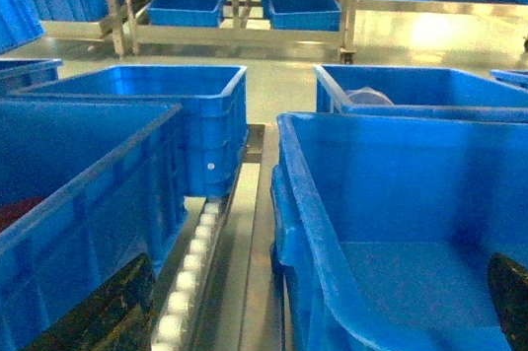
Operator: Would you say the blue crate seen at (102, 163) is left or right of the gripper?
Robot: left
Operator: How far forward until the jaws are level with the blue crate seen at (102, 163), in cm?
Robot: 20.7 cm
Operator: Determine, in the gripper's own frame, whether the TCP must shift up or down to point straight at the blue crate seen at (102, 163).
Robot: down
